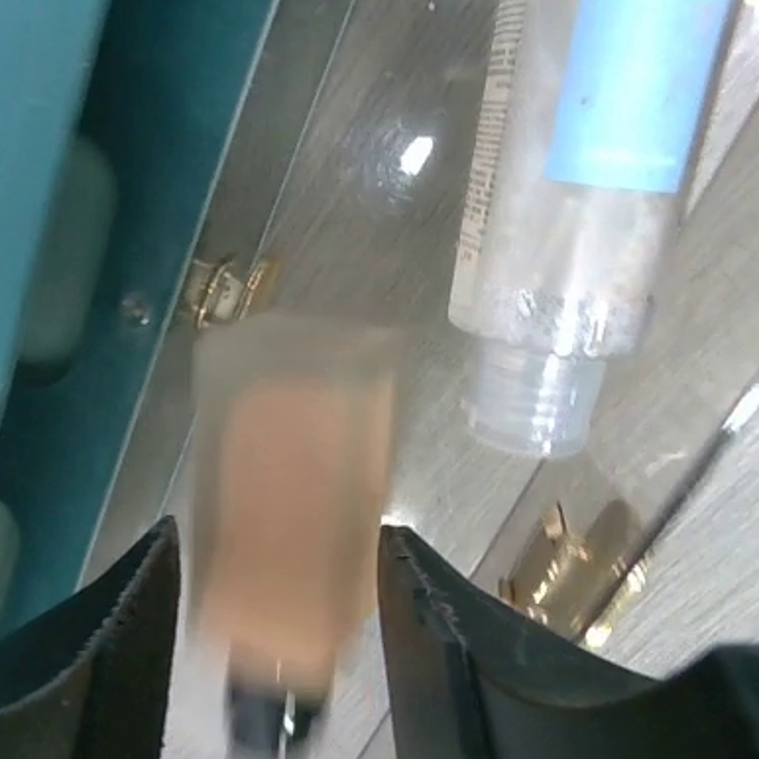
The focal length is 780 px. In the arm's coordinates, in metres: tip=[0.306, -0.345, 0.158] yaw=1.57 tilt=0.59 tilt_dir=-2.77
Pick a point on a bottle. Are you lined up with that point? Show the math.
Bottle: pixel (620, 56)
Going straight down, the gripper lands at: (295, 515)
Offset right in the image ≈ 0.053 m
Offset up in the image ≈ 0.083 m
Image right, in the arm's axes = (cos(yaw), sin(yaw)) = (cos(1.57), sin(1.57)) = (0.001, 1.000)
Image up, in the arm's axes = (-sin(yaw), cos(yaw)) = (-1.000, 0.001)
Move = offset right × image right + offset up × image up = 0.053 × (0.001, 1.000) + 0.083 × (-1.000, 0.001) = (-0.083, 0.053) m
Goal = tip + move = (0.306, -0.345) + (-0.083, 0.053) = (0.223, -0.292) m
Length of the move = √((-0.083)² + 0.053²) = 0.098 m
Lined up (within 0.02 m)? 0.098 ≥ 0.02, so no
